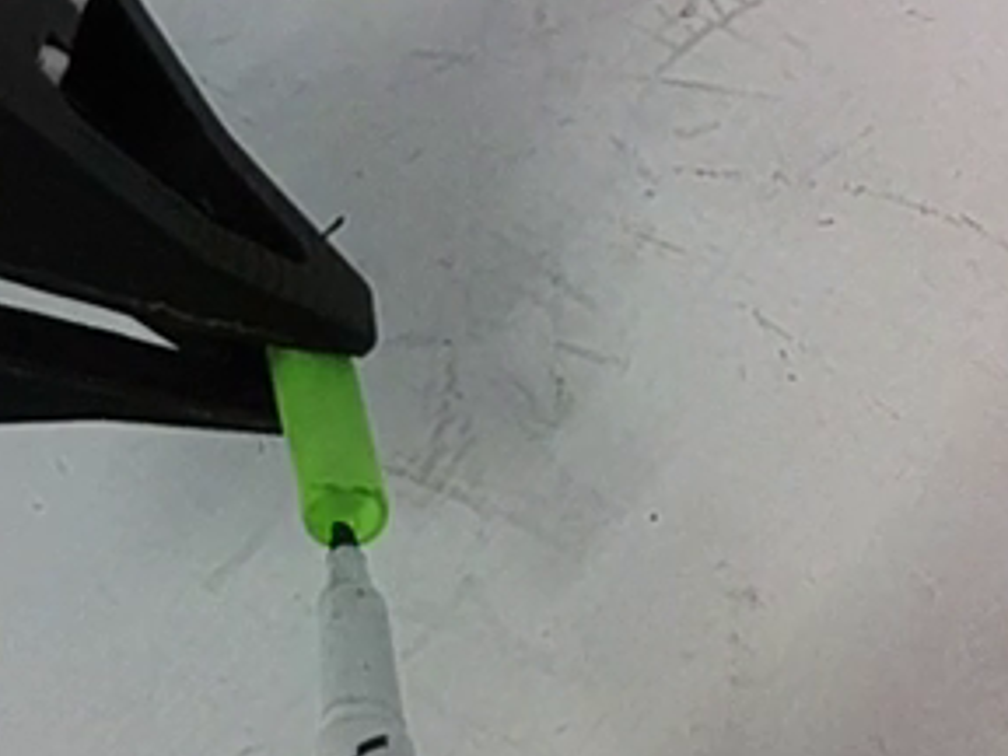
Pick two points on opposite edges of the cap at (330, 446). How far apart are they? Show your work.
Real span ≈ 1.1 cm
Opposite edges: (291, 455), (373, 437)
Apparent span = sqrt((373 - 291)^2 + (455 - 437)^2) = 84 px
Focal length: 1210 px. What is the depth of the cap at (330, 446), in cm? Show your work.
Distance from the camera = focal length * real span / apparent span = 1210 * 1.1 / 84 = 15.8 cm
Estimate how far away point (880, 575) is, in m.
0.216
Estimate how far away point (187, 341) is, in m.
0.160
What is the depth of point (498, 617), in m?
0.241
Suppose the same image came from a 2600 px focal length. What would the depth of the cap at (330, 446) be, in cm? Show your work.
Distance from the camera = focal length * real span / apparent span = 2600 * 1.1 / 84 = 34.0 cm
